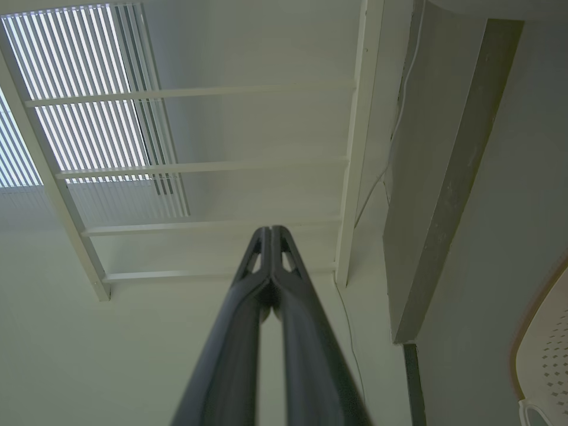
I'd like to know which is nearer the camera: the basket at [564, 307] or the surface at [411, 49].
The basket at [564, 307].
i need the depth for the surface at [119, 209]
958 mm.
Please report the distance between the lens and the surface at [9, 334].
944 mm.
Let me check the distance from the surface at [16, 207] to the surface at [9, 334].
488 mm.
